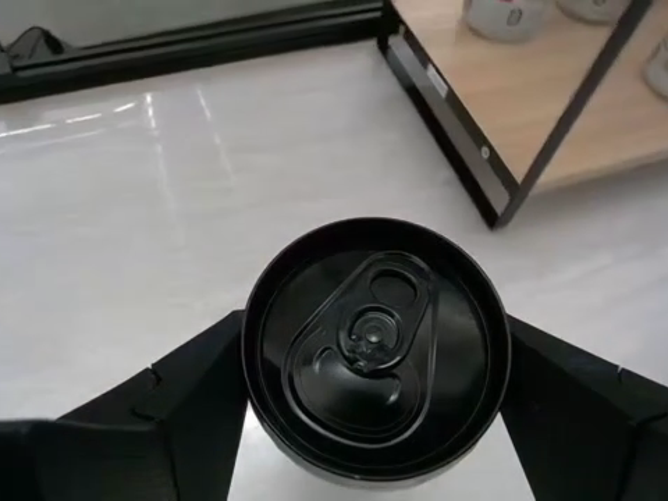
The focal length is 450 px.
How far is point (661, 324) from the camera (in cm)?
26.1
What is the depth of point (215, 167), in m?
0.29
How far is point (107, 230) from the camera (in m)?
0.27
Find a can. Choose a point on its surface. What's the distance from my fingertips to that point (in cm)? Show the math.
Where the fingertips would meet: at (370, 334), depth ≈ 11.0 cm
Can: at (505, 20), depth ≈ 30.1 cm
Ahead = object depth − fingertip depth = 30.1 − 11.0 = 19.1 cm
Right of the fingertips ≈ 11.0 cm
Down from the fingertips ≈ -17.8 cm
Distance = √(ahead² + right² + down²) = √(19.1² + 11.0² + (-17.8)²) = 28.3 cm
